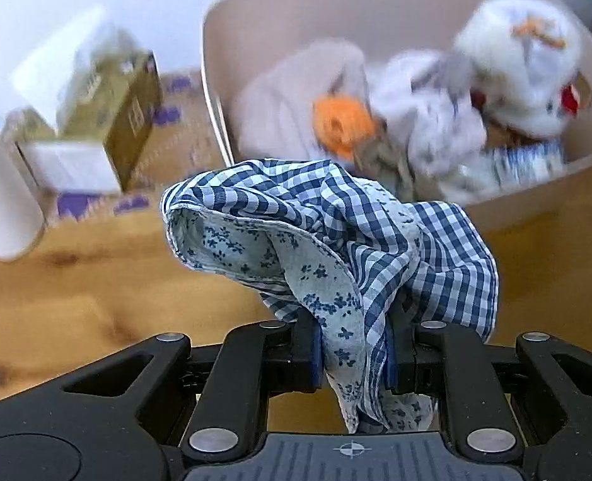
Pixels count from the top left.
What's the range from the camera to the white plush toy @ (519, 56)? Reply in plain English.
Estimated at 26.1 cm.
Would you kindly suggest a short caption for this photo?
Gripper at work over a wooden table
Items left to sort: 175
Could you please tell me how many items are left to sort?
175 items
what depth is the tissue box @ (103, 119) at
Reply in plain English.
It's about 36.6 cm away.
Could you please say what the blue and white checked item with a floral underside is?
A piece of patterned fabric
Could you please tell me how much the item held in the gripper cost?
I'm sorry, but the photo doesn't show what it cost.
